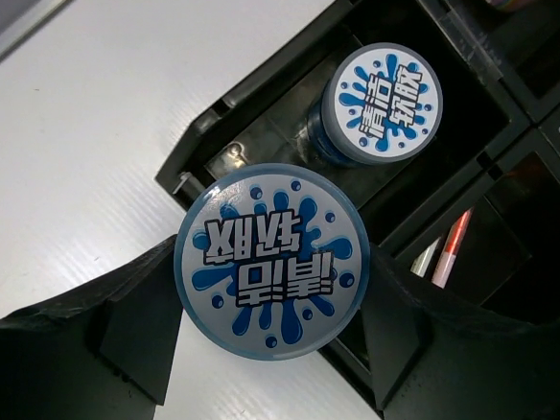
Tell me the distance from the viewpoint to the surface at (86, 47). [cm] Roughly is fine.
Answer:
25 centimeters.
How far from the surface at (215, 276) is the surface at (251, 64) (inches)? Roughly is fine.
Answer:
7 inches.
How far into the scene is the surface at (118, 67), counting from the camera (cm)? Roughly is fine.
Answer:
25 centimeters.
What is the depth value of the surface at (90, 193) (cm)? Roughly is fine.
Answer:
26 centimeters.
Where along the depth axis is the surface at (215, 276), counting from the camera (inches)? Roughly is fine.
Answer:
5 inches.
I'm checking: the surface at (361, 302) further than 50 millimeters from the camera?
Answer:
Yes.
